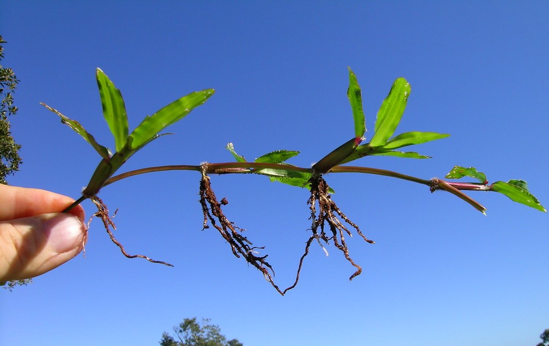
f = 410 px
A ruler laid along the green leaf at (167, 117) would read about 4 centimetres.
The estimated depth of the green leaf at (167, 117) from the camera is 16 centimetres.
